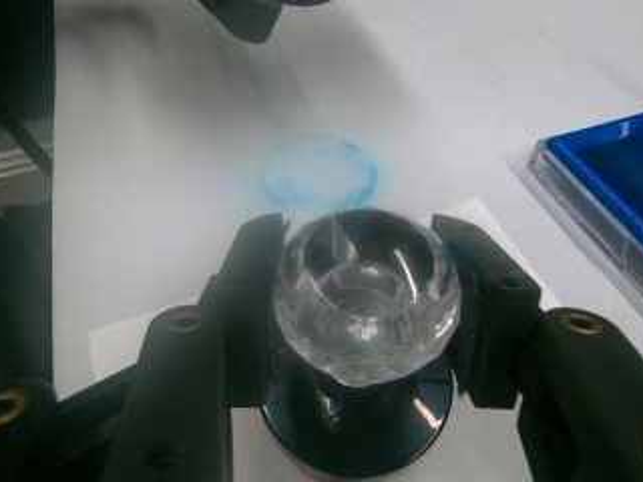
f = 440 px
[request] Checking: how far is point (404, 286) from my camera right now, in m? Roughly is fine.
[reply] 0.08 metres
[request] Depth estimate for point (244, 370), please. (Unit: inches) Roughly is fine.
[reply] 3 inches
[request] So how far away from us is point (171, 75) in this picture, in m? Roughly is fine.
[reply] 0.23 metres
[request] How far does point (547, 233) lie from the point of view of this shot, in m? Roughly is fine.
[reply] 0.16 metres
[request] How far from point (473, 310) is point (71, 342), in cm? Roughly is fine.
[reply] 12 centimetres
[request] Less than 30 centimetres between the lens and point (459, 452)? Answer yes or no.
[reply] yes
